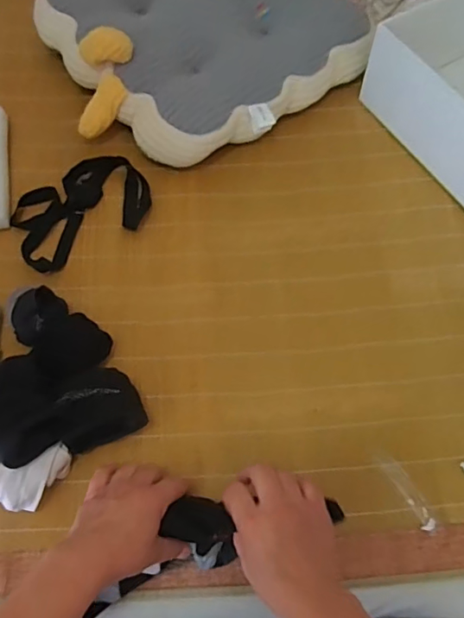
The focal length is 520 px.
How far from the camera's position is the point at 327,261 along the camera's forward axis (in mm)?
710

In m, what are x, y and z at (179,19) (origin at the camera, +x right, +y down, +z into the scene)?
(-0.084, -0.442, 0.849)

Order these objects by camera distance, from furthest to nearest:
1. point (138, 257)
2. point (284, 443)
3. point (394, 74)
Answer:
point (394, 74) > point (138, 257) > point (284, 443)

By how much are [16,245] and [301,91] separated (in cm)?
46.8

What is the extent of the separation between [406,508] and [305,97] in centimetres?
59.9

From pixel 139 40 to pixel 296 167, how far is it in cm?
31.4

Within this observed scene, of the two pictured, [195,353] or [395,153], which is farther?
[395,153]

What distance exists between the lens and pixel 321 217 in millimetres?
745

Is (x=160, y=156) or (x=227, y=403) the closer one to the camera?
(x=227, y=403)

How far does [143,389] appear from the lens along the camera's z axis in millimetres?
612

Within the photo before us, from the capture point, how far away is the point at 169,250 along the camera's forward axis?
28.13 inches

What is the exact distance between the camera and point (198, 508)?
48.5cm

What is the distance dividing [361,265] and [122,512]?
1.470 feet

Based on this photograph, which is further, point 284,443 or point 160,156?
point 160,156

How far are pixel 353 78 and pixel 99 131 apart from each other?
1.324 ft

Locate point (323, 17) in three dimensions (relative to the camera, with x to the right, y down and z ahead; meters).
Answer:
(0.134, -0.435, 0.851)

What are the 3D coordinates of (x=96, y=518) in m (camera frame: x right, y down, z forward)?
(-0.117, 0.181, 0.426)

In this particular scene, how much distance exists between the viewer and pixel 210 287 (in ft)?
2.250

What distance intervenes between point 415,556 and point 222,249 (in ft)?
1.422

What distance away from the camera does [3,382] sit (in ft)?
1.848

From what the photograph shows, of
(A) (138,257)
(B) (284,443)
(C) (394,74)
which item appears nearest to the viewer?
(B) (284,443)

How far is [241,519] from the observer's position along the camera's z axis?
1.410ft

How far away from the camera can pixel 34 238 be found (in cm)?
70.3
